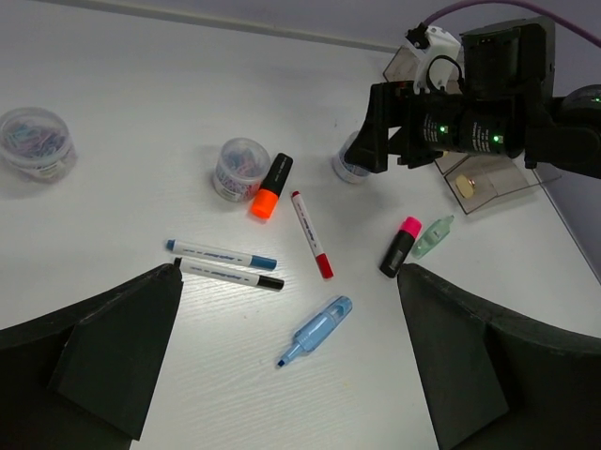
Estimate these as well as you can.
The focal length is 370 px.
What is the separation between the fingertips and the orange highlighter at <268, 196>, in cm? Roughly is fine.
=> Distance is 31 cm.
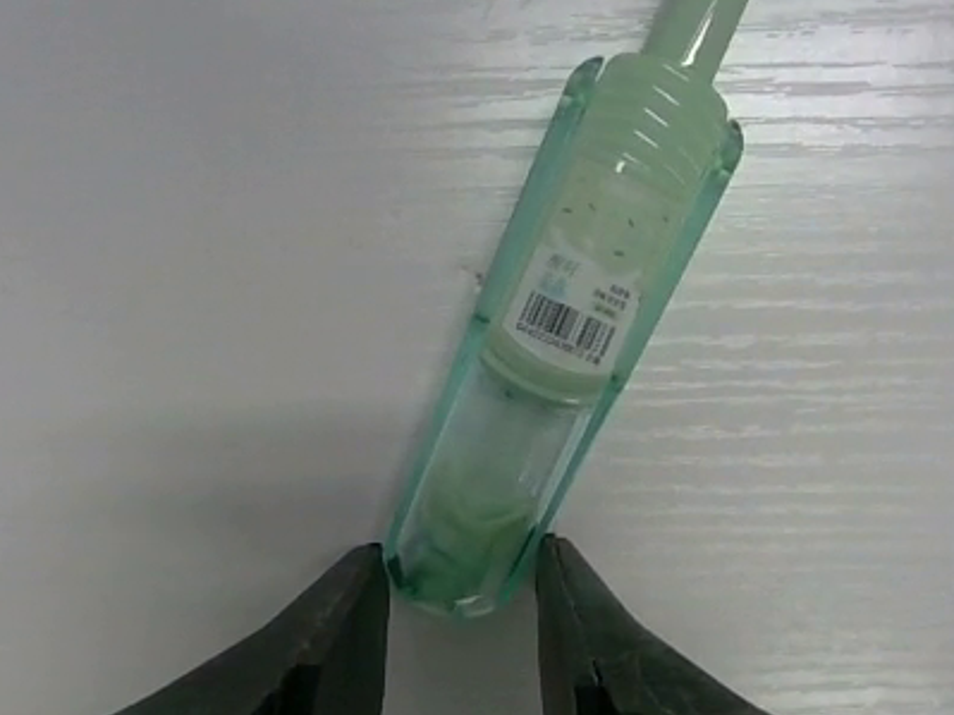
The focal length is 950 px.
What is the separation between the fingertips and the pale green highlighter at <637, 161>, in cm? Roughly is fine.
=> Distance is 7 cm.
